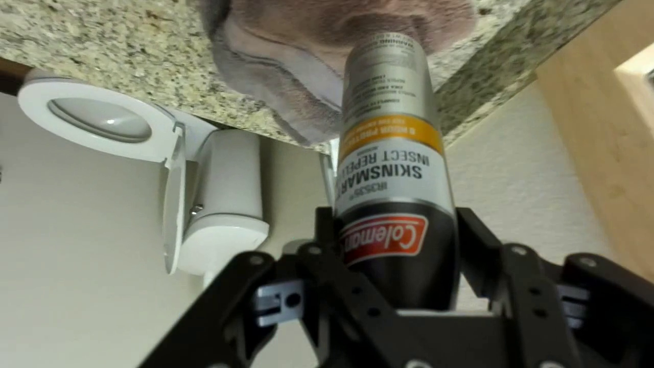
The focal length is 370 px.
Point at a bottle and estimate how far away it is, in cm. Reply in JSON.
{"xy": [391, 148], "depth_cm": 15.7}
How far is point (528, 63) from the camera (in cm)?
38.5
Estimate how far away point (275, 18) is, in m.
0.29
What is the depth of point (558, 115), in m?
0.34
